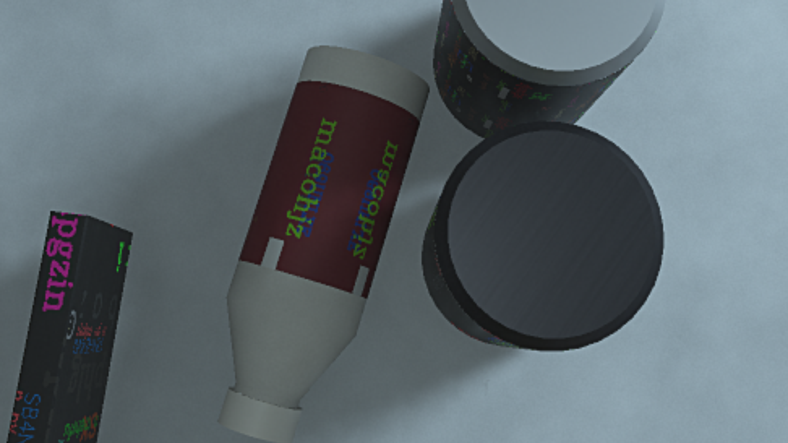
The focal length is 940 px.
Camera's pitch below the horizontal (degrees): 83
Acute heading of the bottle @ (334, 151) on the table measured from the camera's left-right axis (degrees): 73
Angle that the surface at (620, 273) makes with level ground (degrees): 0
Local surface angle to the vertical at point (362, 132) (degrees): 74
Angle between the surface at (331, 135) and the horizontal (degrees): 8
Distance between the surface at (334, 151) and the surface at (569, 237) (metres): 0.10
